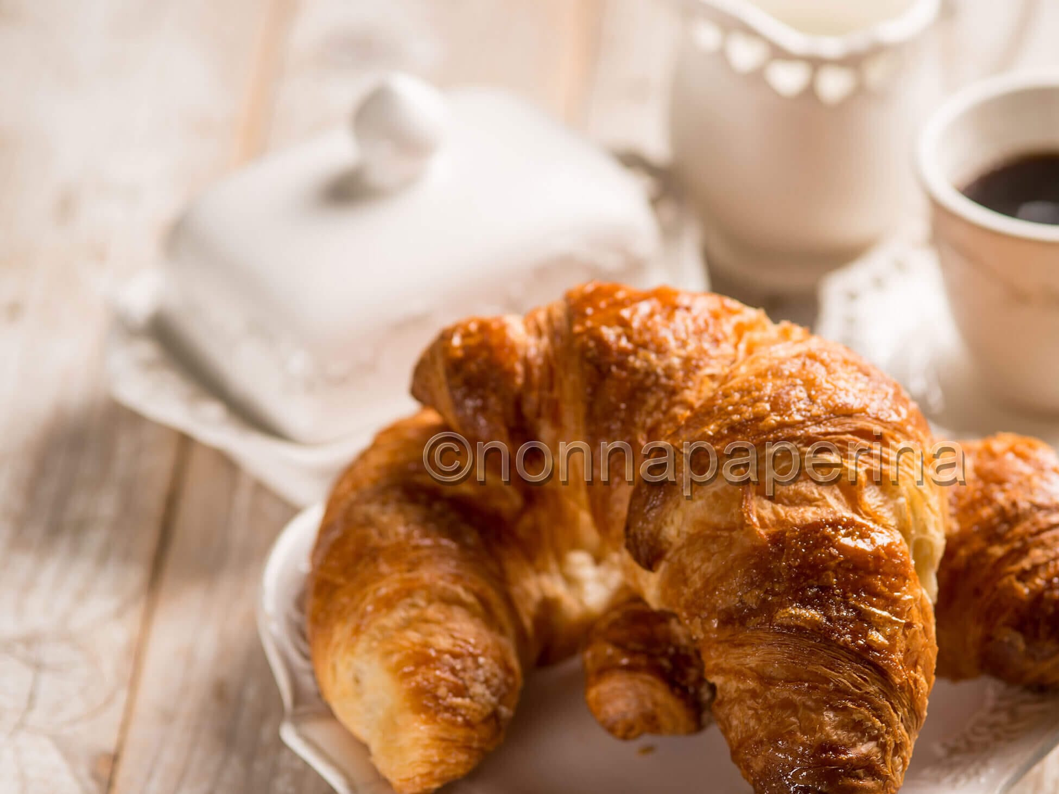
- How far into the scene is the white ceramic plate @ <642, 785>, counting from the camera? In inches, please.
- 19 inches, roughly.
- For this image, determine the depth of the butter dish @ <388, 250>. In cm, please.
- 57 centimeters from the camera.
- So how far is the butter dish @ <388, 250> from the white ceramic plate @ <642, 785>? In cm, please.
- 17 centimeters
